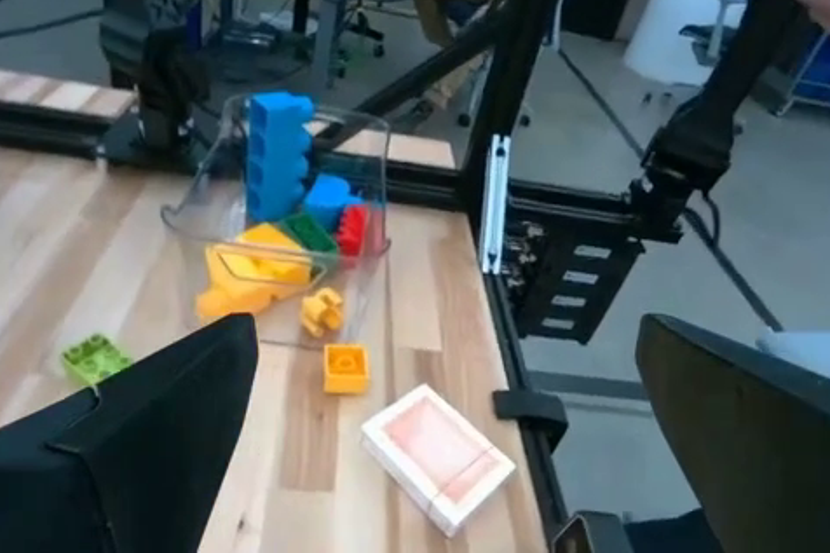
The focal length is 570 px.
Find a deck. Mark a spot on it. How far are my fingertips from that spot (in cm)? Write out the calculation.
Where the fingertips would meet: pixel (455, 343), depth: about 11.0 cm
Deck: pixel (440, 452), depth: about 39.4 cm
Ahead = object depth - fingertip depth = 39.4 - 11.0 = 28.4 cm
Right of the fingertips: about 1.6 cm
Down from the fingertips: about 12.7 cm
Distance = sqrt(ahead^2 + right^2 + down^2) = sqrt(28.4^2 + 1.6^2 + 12.7^2) = 31.2 cm
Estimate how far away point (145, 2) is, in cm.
53.7
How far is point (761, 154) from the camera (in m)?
3.674
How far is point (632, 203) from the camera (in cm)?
74.3
